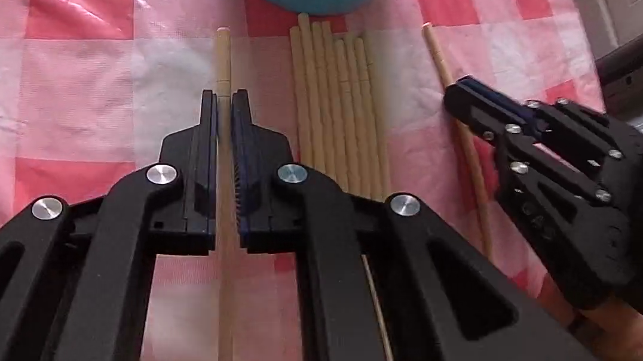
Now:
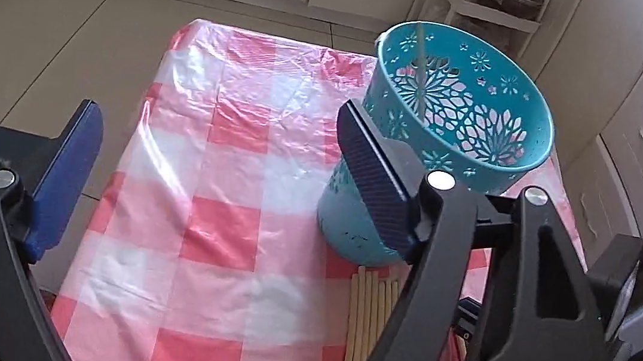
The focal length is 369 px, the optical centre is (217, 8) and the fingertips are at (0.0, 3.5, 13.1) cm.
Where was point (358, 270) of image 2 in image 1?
[298, 21]
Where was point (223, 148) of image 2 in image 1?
out of view
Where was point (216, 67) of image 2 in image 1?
out of view
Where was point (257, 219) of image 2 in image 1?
out of view
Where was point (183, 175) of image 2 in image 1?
out of view
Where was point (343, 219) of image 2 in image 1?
out of view
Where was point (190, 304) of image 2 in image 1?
[47, 111]
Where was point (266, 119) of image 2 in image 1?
out of view
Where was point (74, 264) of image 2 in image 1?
out of view
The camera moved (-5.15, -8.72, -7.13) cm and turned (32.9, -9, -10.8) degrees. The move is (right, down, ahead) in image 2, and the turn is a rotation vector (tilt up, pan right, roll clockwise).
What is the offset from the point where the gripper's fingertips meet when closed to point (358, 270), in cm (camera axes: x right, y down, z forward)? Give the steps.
Same point in image 1: (298, 21)
Lens distortion: too large to triangulate
Depth ≈ 21.2 cm
Right of the camera ≈ 10.7 cm
Down from the camera ≈ 20.0 cm
From the fingertips = (right, down, depth) - fingertips = (10.7, 20.0, 21.2) - (0.0, 3.5, 13.1) = (10.7, 16.5, 8.1) cm
If I closed now, would that point be between the fingertips? no
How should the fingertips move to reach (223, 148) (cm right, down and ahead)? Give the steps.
Same point in image 1: out of view, so can't triangulate
Depth ≈ 30.5 cm
Right of the camera ≈ 0.5 cm
Down from the camera ≈ 12.2 cm
From the fingertips = (right, down, depth) - fingertips = (0.5, 12.2, 30.5) - (0.0, 3.5, 13.1) = (0.5, 8.7, 17.4) cm
If I closed now, would that point be between the fingertips? no
